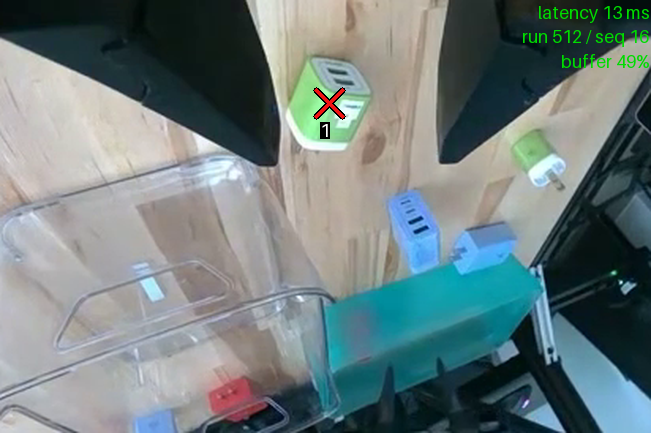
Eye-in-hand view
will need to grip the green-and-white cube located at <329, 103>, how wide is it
4.0 cm
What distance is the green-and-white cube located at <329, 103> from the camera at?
26.1 cm
